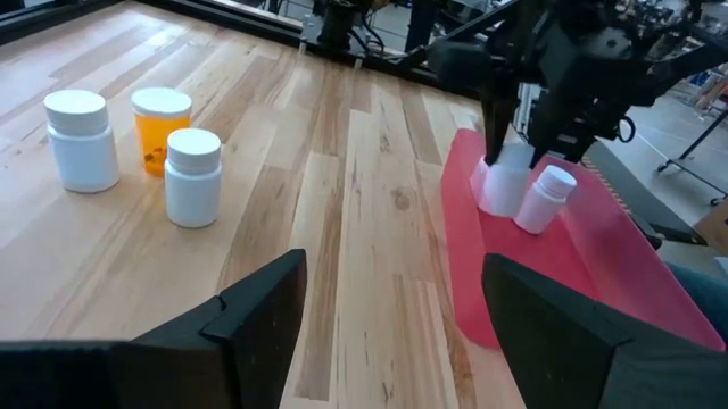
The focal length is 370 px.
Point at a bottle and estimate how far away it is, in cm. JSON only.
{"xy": [193, 166], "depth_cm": 26.3}
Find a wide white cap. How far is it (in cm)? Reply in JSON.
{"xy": [193, 143], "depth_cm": 26.5}
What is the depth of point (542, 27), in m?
0.28
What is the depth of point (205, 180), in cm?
27.4
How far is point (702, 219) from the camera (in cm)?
263.0
